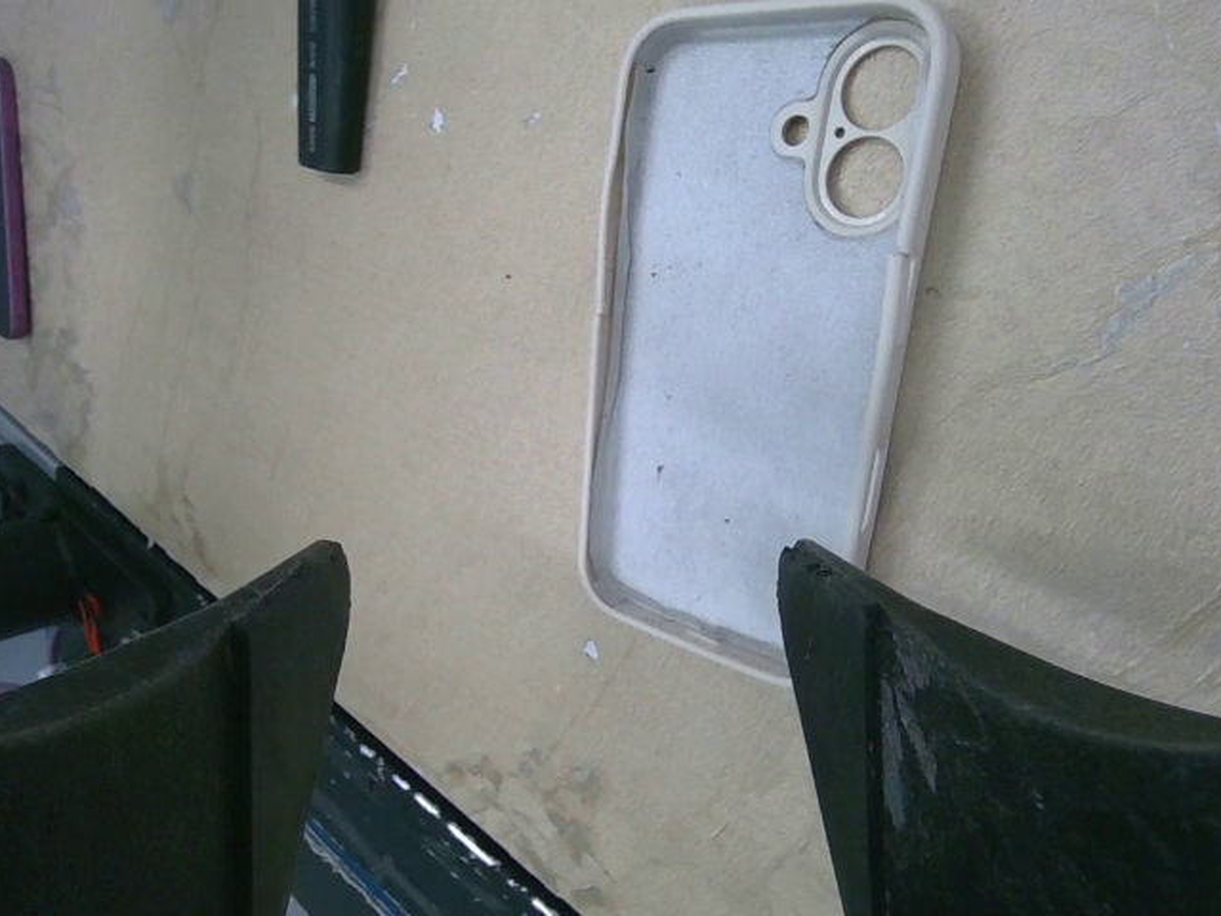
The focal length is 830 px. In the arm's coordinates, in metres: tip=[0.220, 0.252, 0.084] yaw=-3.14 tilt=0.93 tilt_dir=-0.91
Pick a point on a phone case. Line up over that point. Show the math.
Phone case: at (756, 285)
Spot straight below the gripper: (754, 485)
Error right in the image ≈ -0.001 m
Error up in the image ≈ 0.049 m
Image right, in the arm's axes = (cos(yaw), sin(yaw)) = (cos(-3.14), sin(-3.14)) = (-1.000, -0.002)
Image up, in the arm's axes = (-sin(yaw), cos(yaw)) = (0.002, -1.000)
Move = error right * image right + error up * image up = -0.001 * (-1.000, -0.002) + 0.049 * (0.002, -1.000) = (0.001, -0.049) m
Target = tip + move = (0.220, 0.252) + (0.001, -0.049) = (0.221, 0.203) m
Length of the move = sqrt(0.001^2 + (-0.049)^2) = 0.049 m
Already lined up (within 0.02 m)? 0.049 >= 0.02, so no
